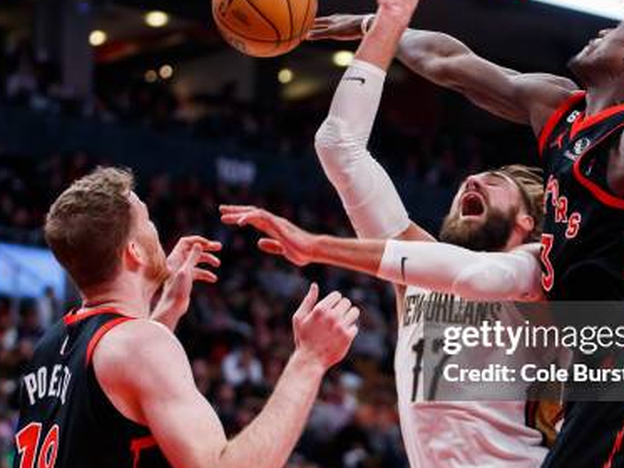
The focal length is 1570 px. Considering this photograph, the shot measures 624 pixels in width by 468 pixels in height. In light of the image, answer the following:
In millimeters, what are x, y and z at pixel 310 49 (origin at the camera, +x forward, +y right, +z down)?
(28275, -30, -3338)

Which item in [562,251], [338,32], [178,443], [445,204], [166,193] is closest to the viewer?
[178,443]

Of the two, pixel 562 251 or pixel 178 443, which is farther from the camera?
pixel 562 251

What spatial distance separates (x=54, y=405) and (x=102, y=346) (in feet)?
0.85

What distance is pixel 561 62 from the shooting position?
2680cm

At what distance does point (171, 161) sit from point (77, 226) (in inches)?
728

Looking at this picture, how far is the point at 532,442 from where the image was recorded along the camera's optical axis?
491 cm

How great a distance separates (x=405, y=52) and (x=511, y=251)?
77cm

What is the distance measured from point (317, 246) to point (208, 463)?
0.87 meters

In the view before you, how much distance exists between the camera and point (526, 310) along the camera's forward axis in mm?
4820

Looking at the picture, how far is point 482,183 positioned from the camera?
517 centimetres

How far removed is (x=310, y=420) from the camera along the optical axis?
52.5ft

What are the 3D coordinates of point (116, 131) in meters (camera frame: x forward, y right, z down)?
(21.68, -2.71, -1.42)

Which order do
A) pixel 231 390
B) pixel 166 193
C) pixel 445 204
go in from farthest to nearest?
pixel 445 204 → pixel 166 193 → pixel 231 390

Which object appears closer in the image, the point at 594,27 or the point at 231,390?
the point at 231,390

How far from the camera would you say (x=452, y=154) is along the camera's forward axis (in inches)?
1051

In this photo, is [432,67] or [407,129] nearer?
[432,67]

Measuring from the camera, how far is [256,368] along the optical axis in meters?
16.8

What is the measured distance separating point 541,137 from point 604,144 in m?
0.45

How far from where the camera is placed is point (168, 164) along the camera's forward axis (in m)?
22.3

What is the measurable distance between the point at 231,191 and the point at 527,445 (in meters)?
17.3

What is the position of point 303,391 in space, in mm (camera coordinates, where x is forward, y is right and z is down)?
(3662, -20, 370)

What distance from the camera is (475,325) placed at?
5.08 metres
